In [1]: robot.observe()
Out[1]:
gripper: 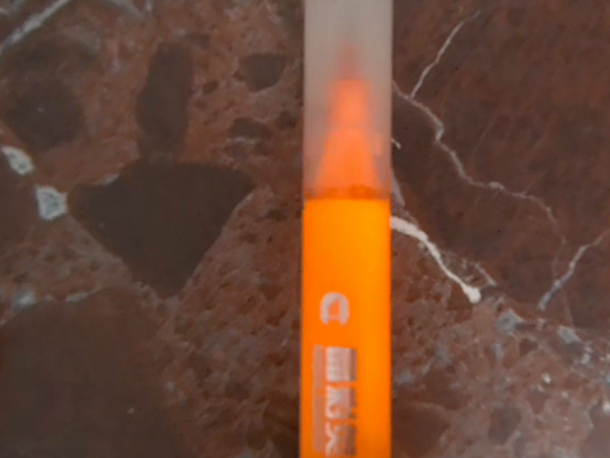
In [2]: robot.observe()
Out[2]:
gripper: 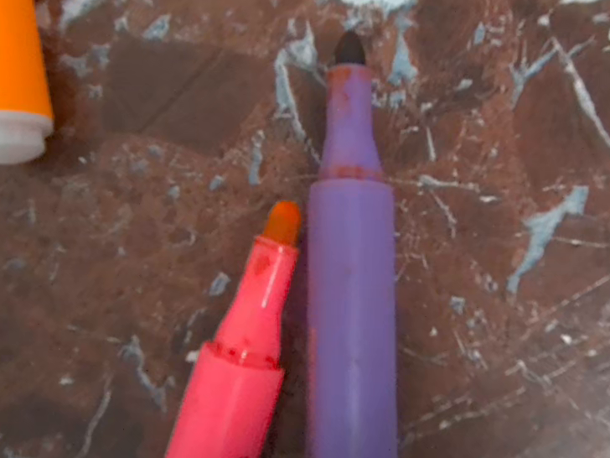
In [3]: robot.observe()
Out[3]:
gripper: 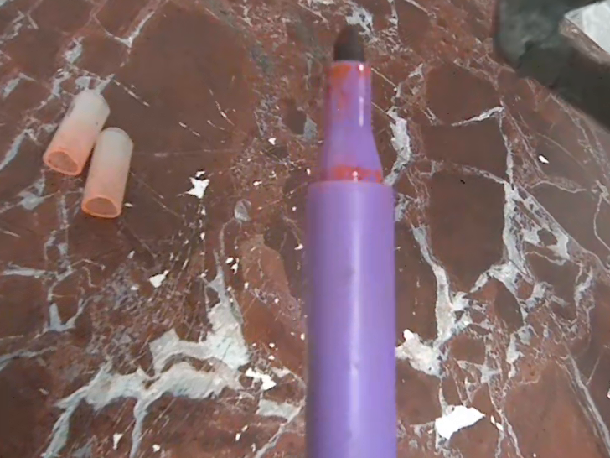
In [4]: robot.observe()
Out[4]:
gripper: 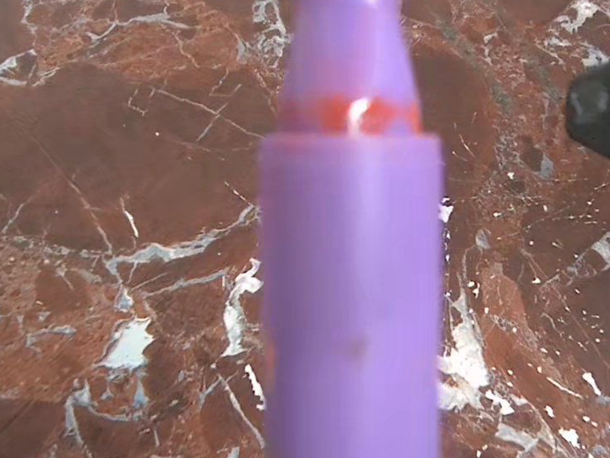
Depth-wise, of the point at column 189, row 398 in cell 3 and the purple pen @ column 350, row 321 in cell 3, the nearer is the purple pen @ column 350, row 321 in cell 3.
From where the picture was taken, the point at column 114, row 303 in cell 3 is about 23.4 centimetres away.
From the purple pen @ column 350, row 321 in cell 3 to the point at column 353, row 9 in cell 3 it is 34.6 centimetres.
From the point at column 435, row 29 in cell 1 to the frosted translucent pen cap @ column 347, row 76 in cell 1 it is 2.4 centimetres.
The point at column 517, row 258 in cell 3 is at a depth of 32.3 centimetres.
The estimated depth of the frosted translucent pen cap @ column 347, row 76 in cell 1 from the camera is 9.4 centimetres.
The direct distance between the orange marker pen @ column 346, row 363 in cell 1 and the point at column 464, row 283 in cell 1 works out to 3.0 centimetres.
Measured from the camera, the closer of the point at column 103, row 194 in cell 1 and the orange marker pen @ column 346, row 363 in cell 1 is the orange marker pen @ column 346, row 363 in cell 1.
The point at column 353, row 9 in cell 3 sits 39.5 centimetres from the camera.
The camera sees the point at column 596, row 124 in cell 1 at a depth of 10.4 centimetres.
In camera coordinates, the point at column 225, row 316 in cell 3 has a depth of 24.7 centimetres.
